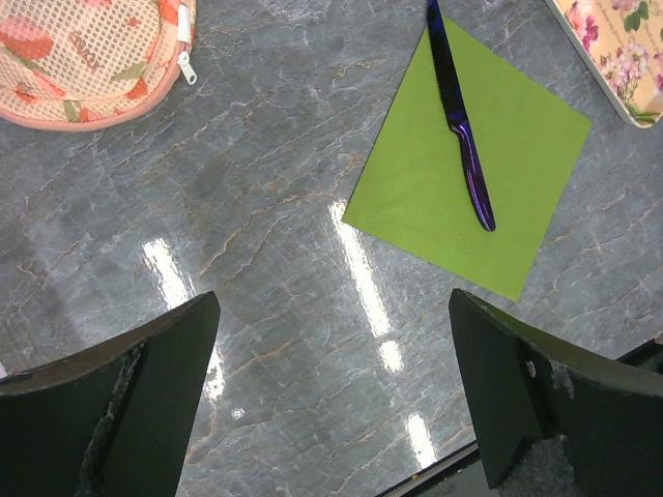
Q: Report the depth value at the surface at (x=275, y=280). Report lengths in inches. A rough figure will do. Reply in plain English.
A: Looks like 13 inches.
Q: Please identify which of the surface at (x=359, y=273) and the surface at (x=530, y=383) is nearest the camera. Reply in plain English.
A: The surface at (x=530, y=383) is nearer the lens.
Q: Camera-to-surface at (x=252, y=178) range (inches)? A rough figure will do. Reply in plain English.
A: That's 13 inches.
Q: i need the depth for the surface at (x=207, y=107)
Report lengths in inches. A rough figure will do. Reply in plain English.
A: Close to 12 inches.
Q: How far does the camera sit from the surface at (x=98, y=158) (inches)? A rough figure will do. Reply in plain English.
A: Depth: 11 inches.
